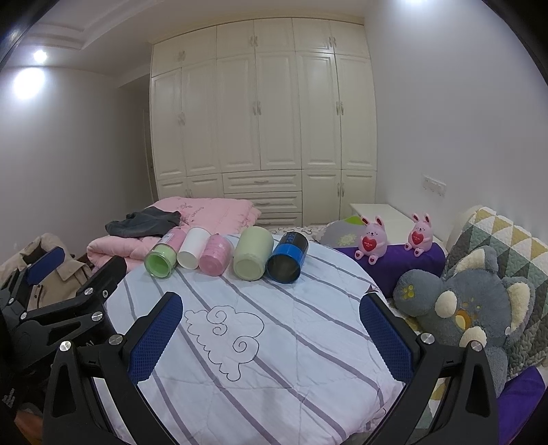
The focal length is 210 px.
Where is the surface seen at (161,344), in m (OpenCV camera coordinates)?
(-0.050, 0.051, 0.079)

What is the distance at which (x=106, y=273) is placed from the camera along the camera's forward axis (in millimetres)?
110

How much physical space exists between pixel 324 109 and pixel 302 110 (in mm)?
217

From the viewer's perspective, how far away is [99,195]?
2.17 meters

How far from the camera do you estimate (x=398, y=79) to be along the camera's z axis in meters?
1.11

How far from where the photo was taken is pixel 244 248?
0.40 m

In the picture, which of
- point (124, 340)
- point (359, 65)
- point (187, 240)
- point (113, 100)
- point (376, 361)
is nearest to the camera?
point (124, 340)

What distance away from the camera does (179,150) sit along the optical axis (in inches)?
76.91

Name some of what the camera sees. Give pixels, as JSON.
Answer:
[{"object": "grey plush", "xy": [462, 308]}]

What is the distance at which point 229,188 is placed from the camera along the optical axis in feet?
6.86

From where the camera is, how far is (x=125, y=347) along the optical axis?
2.26 inches

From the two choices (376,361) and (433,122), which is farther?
(433,122)

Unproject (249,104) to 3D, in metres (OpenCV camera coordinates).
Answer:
(-0.202, -1.249, 1.749)

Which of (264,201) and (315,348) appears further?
(264,201)

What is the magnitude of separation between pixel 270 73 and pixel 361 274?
6.688 ft

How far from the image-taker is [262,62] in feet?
5.09

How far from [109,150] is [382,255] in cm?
343.5

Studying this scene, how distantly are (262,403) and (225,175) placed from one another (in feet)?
6.79
